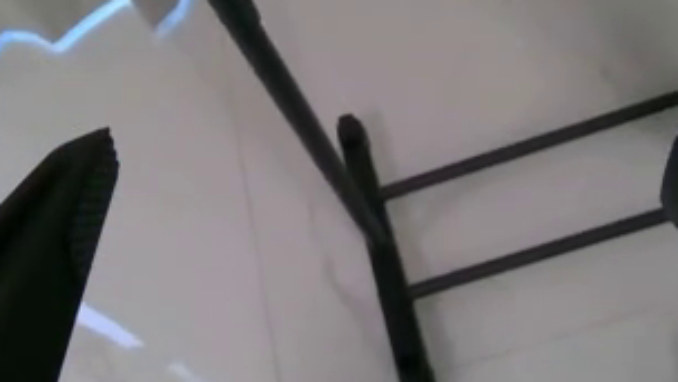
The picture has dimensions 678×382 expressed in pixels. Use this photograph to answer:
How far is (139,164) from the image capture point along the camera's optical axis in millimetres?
1109

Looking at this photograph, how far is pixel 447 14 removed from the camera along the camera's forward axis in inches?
42.76

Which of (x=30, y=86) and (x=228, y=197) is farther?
(x=30, y=86)

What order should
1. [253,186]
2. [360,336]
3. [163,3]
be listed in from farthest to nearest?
1. [163,3]
2. [253,186]
3. [360,336]

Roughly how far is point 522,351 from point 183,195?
0.522 m

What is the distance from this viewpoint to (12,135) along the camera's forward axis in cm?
121.0

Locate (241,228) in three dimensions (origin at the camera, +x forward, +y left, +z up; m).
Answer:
(1.011, 0.134, -0.052)

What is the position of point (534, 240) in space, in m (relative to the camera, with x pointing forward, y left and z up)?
(0.889, -0.237, -0.059)

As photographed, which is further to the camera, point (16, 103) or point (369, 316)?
point (16, 103)

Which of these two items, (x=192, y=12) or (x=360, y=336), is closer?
(x=360, y=336)

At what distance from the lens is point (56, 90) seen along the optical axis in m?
1.226

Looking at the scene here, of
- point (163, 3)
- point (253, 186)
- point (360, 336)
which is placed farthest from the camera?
point (163, 3)

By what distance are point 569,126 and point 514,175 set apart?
0.100 metres

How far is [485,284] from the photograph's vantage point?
0.879 m

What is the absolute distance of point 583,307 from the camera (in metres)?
0.839

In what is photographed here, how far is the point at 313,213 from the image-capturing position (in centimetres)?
99.3

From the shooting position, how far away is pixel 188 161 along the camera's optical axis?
108.9 centimetres

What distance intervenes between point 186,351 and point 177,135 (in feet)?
1.125

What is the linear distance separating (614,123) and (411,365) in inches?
15.82

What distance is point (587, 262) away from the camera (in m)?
0.859

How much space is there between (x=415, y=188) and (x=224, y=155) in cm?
29.8

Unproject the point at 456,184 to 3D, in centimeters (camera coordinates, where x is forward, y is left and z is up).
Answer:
(95.2, -15.2, 0.9)

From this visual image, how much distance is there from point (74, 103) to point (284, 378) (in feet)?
2.002
